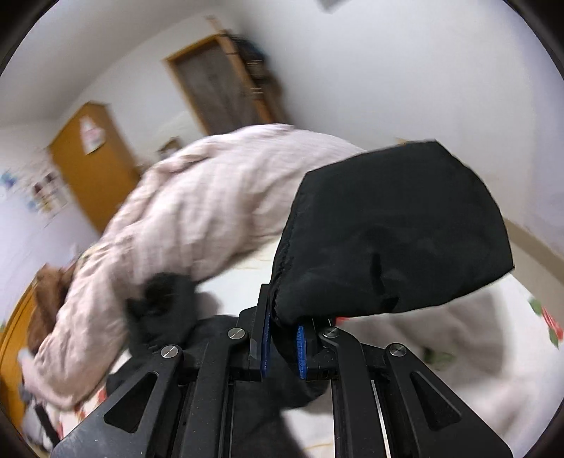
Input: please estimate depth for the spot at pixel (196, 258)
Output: 0.53 m
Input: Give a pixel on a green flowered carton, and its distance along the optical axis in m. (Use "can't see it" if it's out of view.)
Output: can't see it
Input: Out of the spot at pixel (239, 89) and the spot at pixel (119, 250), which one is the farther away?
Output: The spot at pixel (239, 89)
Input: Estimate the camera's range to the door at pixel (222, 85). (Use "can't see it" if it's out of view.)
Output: 2.31 m
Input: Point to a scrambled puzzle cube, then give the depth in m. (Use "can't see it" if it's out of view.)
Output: can't see it
